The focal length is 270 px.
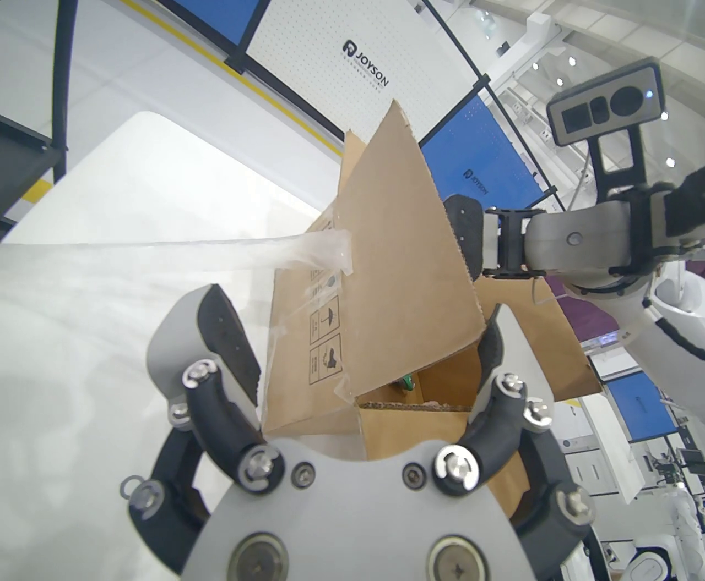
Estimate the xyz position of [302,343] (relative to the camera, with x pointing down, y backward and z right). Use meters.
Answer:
(0.053, -0.265, -0.056)

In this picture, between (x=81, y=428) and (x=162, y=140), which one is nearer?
(x=81, y=428)

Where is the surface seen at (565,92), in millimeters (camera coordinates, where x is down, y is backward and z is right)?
(-137, -167, 143)

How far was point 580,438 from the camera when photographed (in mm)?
1250

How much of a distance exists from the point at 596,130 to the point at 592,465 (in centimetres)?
173.1

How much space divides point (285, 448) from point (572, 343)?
42.3 cm

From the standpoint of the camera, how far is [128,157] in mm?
327

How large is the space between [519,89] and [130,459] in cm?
666.1

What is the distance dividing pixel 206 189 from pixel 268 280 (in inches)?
6.62

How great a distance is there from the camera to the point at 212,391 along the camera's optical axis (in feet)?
0.238

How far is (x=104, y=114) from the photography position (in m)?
0.987

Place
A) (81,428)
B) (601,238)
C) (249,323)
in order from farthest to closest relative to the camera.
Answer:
(249,323)
(81,428)
(601,238)

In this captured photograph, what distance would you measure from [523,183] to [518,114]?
3467 mm

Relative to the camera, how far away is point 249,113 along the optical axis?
165.8cm

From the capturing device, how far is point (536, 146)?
4785mm

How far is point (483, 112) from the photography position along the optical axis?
6.810 ft

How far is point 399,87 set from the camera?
6.382ft

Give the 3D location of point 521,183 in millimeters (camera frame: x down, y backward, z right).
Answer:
(-1071, -2562, 1617)

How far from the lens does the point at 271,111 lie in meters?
1.839

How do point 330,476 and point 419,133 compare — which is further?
point 419,133

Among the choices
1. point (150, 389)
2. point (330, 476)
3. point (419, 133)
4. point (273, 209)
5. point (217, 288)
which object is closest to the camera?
point (330, 476)

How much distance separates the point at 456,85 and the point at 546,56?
13.793ft

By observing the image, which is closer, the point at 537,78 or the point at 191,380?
the point at 191,380
